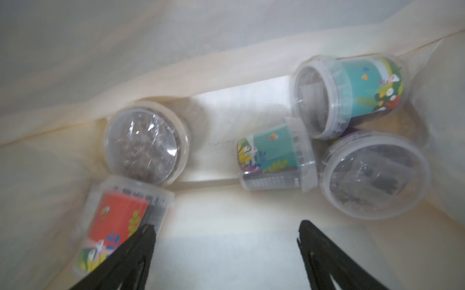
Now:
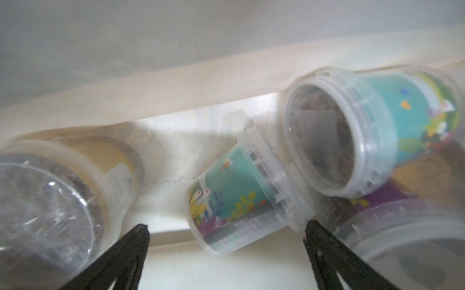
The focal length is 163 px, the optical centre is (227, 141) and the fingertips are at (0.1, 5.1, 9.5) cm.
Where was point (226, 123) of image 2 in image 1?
[252, 100]
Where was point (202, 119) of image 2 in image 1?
[235, 97]
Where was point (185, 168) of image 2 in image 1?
[222, 135]
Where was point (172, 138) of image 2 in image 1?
[213, 112]
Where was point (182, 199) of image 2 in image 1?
[219, 157]
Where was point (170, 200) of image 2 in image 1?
[210, 158]
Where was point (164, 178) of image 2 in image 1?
[207, 142]
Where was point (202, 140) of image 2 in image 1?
[235, 113]
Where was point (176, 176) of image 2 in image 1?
[215, 141]
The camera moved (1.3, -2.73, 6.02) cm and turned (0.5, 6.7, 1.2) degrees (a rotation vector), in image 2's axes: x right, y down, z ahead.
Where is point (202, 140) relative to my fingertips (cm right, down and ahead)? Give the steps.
Same point in image 1: (235, 113)
Lens distortion: small, but non-square pixels can throw off triangulation
Depth by eye ≈ 15.3 cm
Right of the camera = (x - centre x) * depth / focal length = (202 - 227) * 15.3 / 163 = -2.3 cm
Down from the camera = (y - centre y) * depth / focal length = (140 - 141) * 15.3 / 163 = -0.1 cm
Offset = (right, down, depth) - fingertips = (-2.3, -0.1, 15.3) - (0.1, 5.1, 9.5) = (-2.4, -5.2, 5.8) cm
Is that point where the fingertips would close? no
